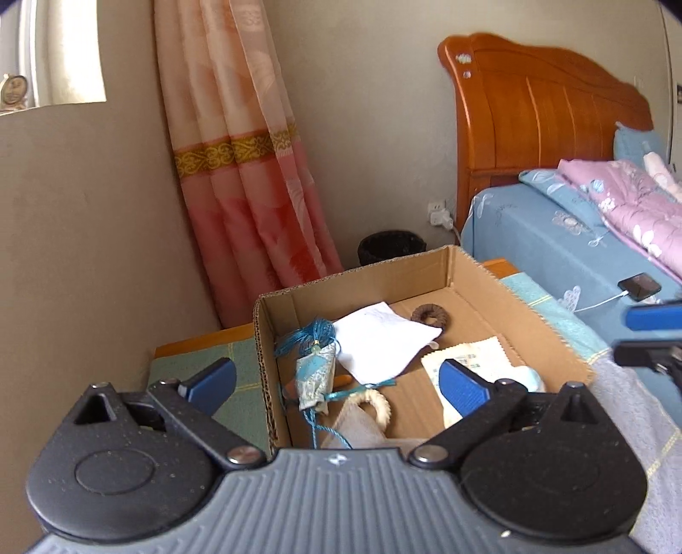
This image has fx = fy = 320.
The depth of the spot at pixel column 513, row 168 is 102.1 cm.
The estimated distance from the spot at pixel column 548, row 203 to the spot at pixel column 412, row 269 is 87.1 cm.
In this photo, of the spot at pixel column 201, row 365 and the spot at pixel column 548, row 203, the more distant one is the spot at pixel column 548, row 203.
The estimated depth of the spot at pixel column 280, row 55 from the camera is 84.4 cm.
The difference in camera distance, the spot at pixel column 382, row 136 minus the spot at pixel column 428, row 428, is 82.4 cm.
Looking through the camera, the spot at pixel column 412, row 269 is about 38.1 cm away.
From the spot at pixel column 513, row 168 to the spot at pixel column 382, row 136 it is 52.1 cm.
distance from the spot at pixel column 201, row 365 to the spot at pixel column 280, row 55 is roughly 99.5 cm
